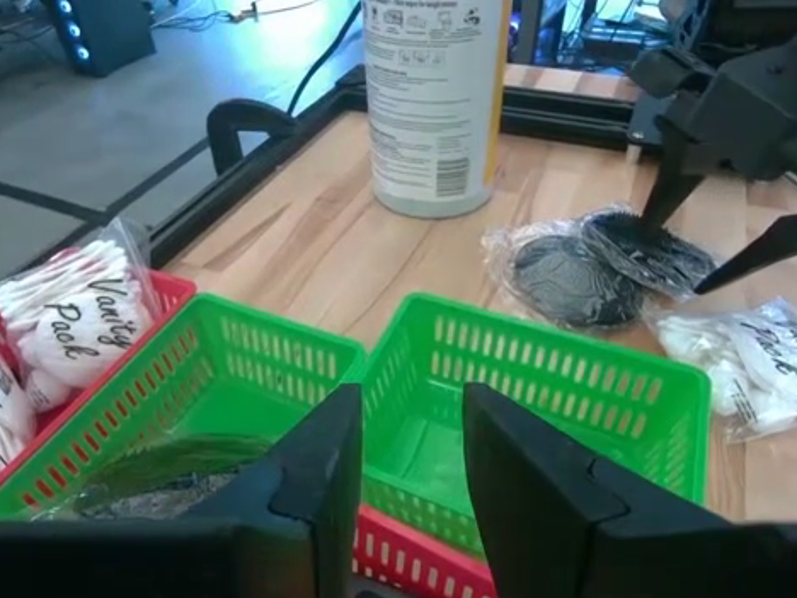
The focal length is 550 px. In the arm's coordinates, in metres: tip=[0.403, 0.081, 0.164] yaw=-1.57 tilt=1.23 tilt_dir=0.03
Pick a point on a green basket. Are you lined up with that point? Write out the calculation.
Green basket: at (613, 394)
Going straight down, the gripper lands: below the image
Gap right in the image ≈ 0.104 m
Gap up in the image ≈ 0.116 m
Image right, in the arm's axes = (cos(yaw), sin(yaw)) = (cos(-1.57), sin(-1.57)) = (0.001, -1.000)
Image up, in the arm's axes = (-sin(yaw), cos(yaw)) = (1.000, 0.001)
Move = gap right · image right + gap up · image up = 0.104 · (0.001, -1.000) + 0.116 · (1.000, 0.001) = (0.116, -0.104) m
Target = tip + move = (0.403, 0.081) + (0.116, -0.104) = (0.519, -0.023) m
Length of the move = √(0.116² + (-0.104)²) = 0.156 m
Lined up (within 0.02 m)? 0.156 ≥ 0.02, so no
